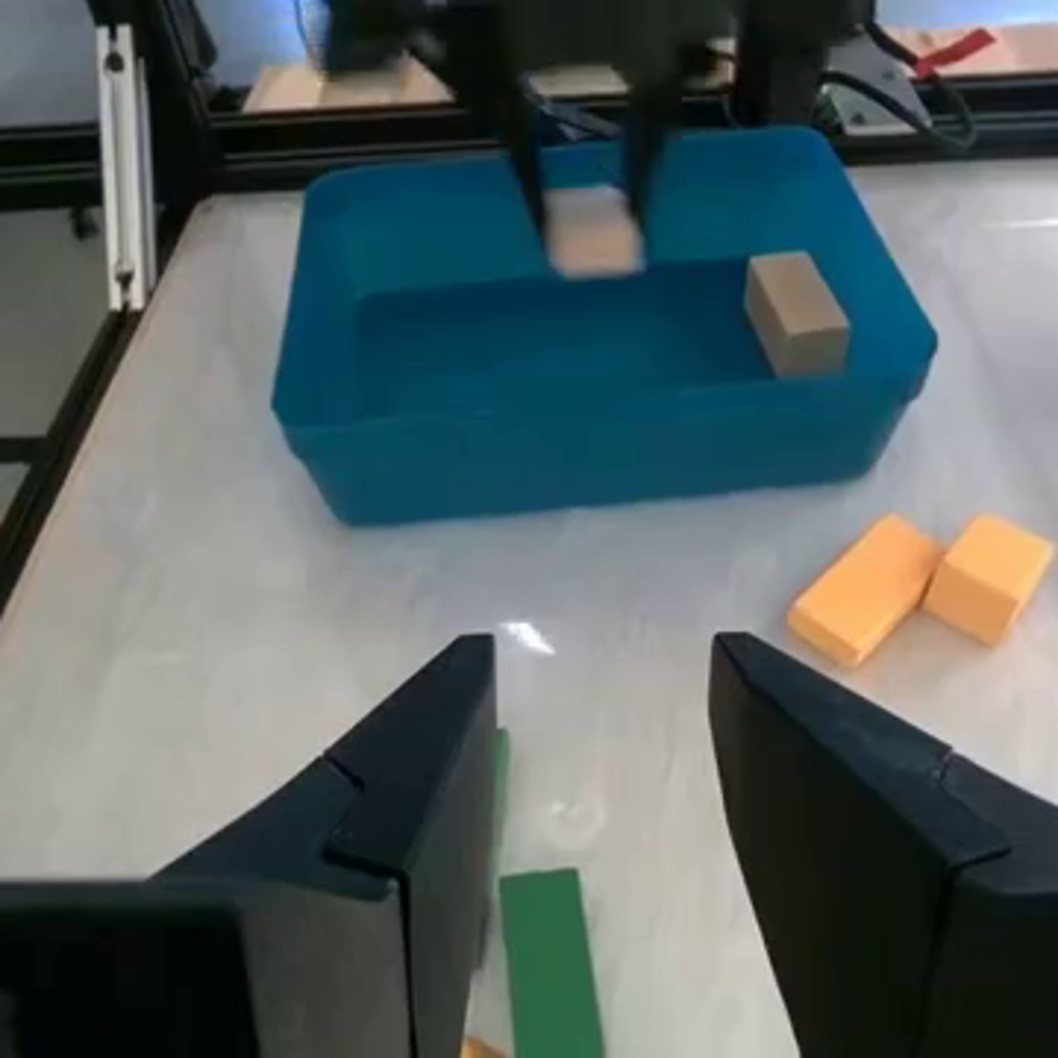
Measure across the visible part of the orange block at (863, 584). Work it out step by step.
Actual size ≈ 2.9 cm
Edges: (839, 559), (897, 618)
Apparent size = sqrt((897 - 839)^2 + (618 - 559)^2) = 83 px
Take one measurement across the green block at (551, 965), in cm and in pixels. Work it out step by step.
Actual size ≈ 2.3 cm
Edges: (510, 970), (591, 962)
Apparent size = sqrt((591 - 510)^2 + (970 - 962)^2) = 81 px
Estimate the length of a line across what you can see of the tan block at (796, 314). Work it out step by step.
Actual size ≈ 4.5 cm
Edges: (747, 314), (841, 314)
Apparent size = 841 - 747 = 94 px
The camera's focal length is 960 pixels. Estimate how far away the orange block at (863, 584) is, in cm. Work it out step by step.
Distance from the camera = focal length * actual size / apparent size = 960 * 2.9 / 83 = 33.5 cm
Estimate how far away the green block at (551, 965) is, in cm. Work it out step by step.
Distance from the camera = focal length * actual size / apparent size = 960 * 2.3 / 81 = 27.3 cm
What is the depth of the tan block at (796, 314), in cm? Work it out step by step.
Distance from the camera = focal length * actual size / apparent size = 960 * 4.5 / 94 = 46.0 cm
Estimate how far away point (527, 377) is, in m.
0.457
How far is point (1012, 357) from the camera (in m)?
0.444
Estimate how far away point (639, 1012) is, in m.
0.275
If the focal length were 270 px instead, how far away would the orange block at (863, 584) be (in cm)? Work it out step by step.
Distance from the camera = focal length * actual size / apparent size = 270 * 2.9 / 83 = 9.4 cm
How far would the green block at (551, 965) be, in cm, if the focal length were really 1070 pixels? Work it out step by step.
Distance from the camera = focal length * actual size / apparent size = 1070 * 2.3 / 81 = 30.4 cm
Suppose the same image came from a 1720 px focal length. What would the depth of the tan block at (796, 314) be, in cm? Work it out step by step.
Distance from the camera = focal length * actual size / apparent size = 1720 * 4.5 / 94 = 82.3 cm
